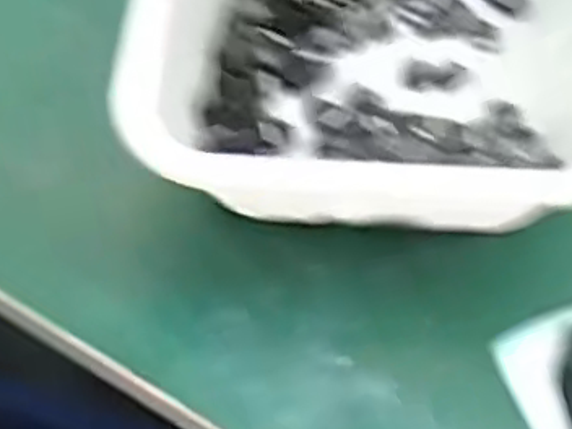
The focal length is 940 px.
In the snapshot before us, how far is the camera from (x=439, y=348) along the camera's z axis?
334mm

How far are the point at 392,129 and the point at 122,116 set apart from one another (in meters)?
0.118

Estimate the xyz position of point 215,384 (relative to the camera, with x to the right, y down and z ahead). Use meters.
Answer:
(-0.025, 0.060, 0.335)

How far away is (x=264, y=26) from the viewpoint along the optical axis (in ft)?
1.366

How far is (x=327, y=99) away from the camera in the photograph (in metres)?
0.404

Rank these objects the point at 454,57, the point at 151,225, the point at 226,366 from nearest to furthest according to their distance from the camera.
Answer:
the point at 226,366 → the point at 151,225 → the point at 454,57

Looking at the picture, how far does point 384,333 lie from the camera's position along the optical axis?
340mm

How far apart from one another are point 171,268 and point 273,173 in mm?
70

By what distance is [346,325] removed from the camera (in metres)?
0.344

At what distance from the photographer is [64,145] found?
1.314ft

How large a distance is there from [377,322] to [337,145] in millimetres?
80

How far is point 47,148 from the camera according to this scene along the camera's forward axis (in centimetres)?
40.0

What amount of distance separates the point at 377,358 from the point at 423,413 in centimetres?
2.6

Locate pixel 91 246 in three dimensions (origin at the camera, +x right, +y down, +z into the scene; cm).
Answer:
(-7.5, 1.2, 36.9)

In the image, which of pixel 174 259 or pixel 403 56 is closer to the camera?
pixel 174 259

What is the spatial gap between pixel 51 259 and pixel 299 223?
0.096m

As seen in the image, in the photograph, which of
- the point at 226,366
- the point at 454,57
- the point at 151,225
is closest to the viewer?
the point at 226,366

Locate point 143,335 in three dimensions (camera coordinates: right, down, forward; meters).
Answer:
(-0.051, 0.044, 0.345)

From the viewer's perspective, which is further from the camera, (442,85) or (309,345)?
(442,85)

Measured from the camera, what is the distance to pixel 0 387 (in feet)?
1.992

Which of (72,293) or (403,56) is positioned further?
(403,56)

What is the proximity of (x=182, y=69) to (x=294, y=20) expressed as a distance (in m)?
0.066

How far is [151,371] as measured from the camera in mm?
338
